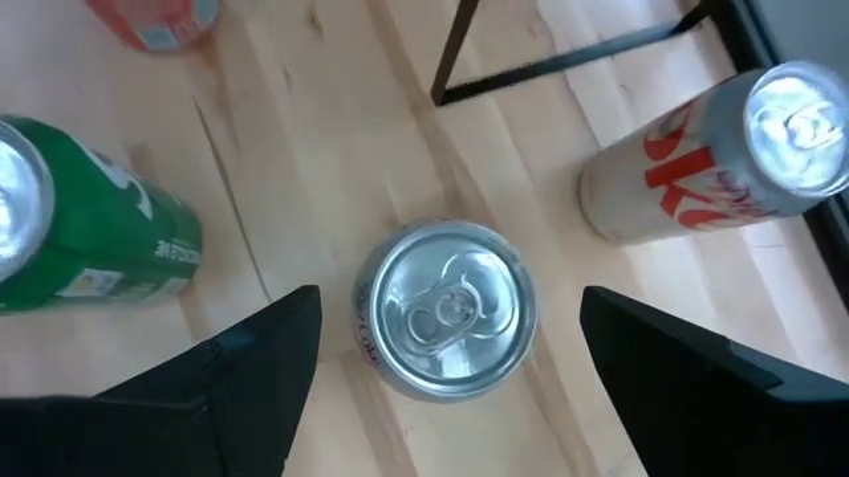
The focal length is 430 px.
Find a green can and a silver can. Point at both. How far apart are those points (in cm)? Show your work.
Green can: pixel (80, 227), depth ≈ 13.1 cm
Silver can: pixel (445, 312), depth ≈ 13.4 cm
Gap in the image plane ≈ 11.5 cm
Depth gap = 13.4 − 13.1 = 0.3 cm
Straight-line distance = √(gap in the image plane² + depth gap²) = √(11.5² + 0.3²) = 11.5 cm
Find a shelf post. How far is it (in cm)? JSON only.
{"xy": [583, 60], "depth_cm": 29.3}
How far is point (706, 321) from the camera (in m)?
0.280
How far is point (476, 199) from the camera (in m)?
0.269
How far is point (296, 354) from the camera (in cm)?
8.7
